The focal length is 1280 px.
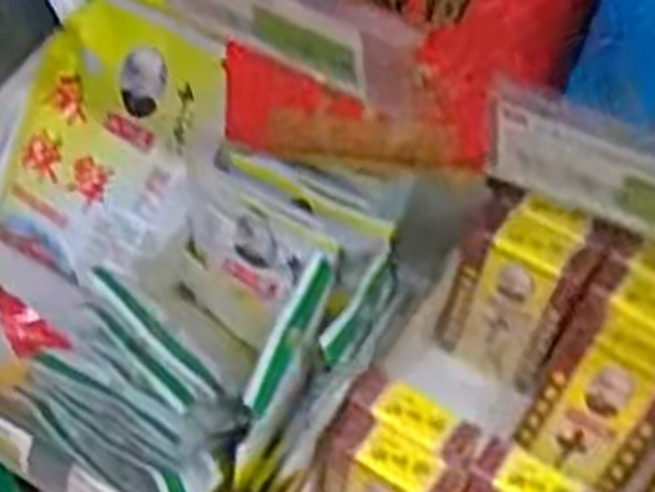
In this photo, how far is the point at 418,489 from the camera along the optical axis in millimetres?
581

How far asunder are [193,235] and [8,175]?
12.4 cm

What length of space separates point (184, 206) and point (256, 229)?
5.9cm

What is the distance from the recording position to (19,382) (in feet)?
2.244

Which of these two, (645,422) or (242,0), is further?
(645,422)

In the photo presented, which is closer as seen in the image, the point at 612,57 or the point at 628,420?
the point at 612,57

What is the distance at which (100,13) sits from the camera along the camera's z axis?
2.222 feet

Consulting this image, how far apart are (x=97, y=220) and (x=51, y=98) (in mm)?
73

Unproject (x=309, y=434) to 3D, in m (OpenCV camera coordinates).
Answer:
(-0.009, 0.091, 0.615)

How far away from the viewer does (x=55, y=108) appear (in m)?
0.708

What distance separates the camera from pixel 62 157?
0.717 m

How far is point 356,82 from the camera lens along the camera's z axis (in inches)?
16.63

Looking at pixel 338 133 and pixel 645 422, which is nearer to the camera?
pixel 338 133

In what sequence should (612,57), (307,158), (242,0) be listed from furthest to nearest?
(307,158) → (612,57) → (242,0)

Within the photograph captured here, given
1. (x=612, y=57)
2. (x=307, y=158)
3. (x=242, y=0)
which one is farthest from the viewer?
(x=307, y=158)

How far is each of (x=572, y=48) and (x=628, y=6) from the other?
0.099 ft

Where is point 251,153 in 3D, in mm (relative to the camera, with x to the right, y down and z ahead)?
(-38, -45, 625)

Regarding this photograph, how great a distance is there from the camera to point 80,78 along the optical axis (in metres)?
0.702

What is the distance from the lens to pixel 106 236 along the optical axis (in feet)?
2.344

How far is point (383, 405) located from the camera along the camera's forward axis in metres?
0.594

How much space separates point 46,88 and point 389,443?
11.18 inches

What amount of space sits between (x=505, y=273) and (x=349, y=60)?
274mm

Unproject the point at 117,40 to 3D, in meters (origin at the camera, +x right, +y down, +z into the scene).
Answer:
(-0.113, -0.110, 0.683)
